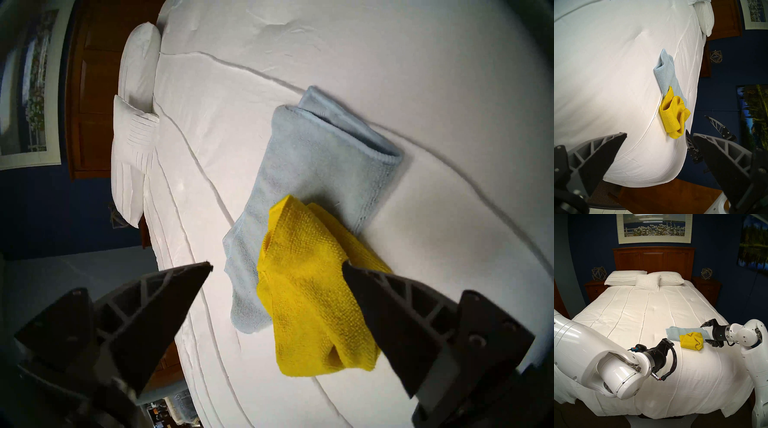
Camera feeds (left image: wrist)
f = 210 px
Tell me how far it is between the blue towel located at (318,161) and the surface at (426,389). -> 16.6 cm
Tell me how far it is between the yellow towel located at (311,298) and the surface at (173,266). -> 73.3 cm
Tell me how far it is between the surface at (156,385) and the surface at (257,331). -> 189.0 cm
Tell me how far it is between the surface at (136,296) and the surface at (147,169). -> 124.7 cm
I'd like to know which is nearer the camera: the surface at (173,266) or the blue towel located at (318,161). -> the blue towel located at (318,161)
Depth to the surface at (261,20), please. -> 26.7 cm
